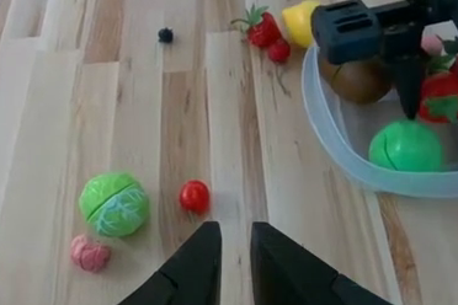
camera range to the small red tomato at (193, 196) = 312 mm
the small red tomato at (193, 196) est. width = 24 mm
